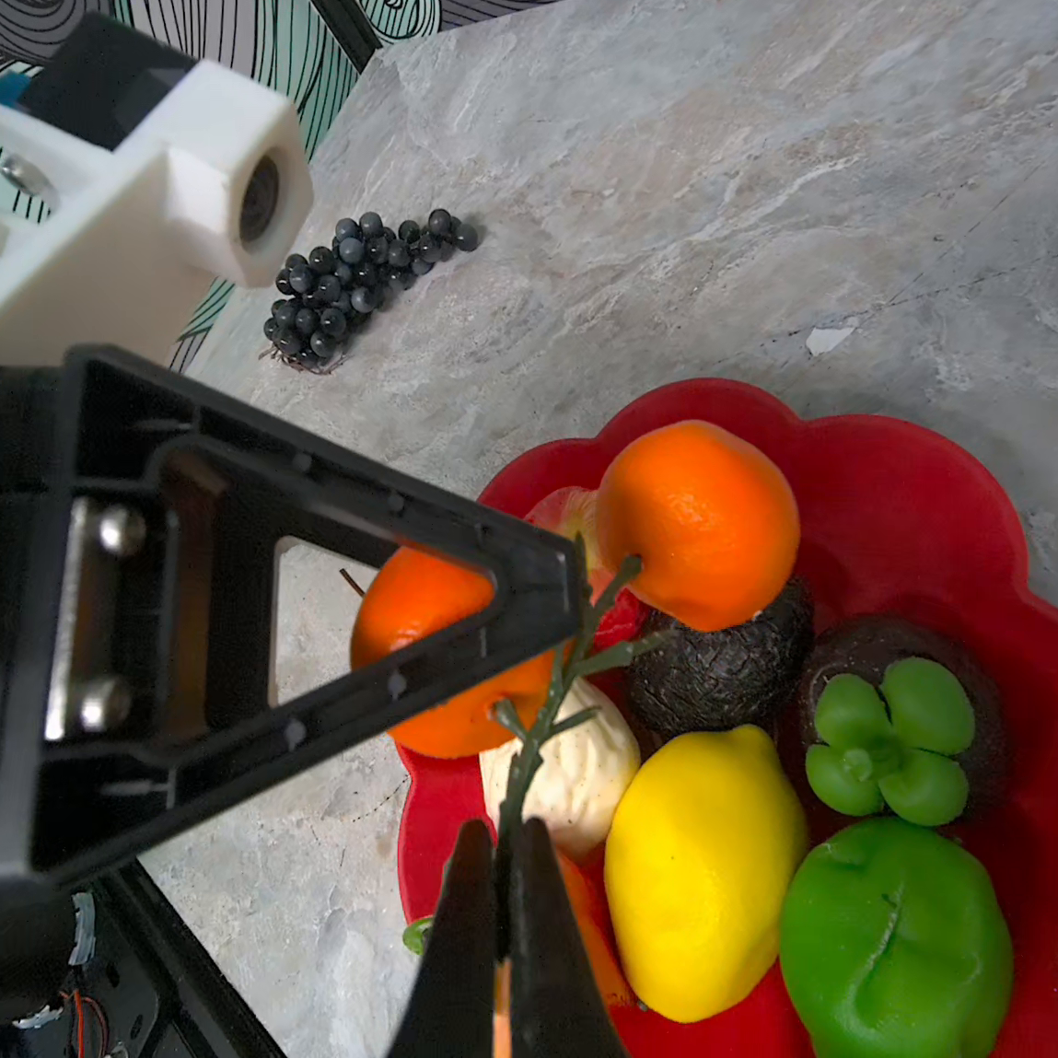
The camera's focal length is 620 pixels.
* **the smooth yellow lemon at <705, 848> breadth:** 6.1 cm
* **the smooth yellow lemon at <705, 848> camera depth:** 19.1 cm
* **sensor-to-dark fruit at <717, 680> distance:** 22.0 cm
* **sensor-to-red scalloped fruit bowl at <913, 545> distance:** 22.7 cm
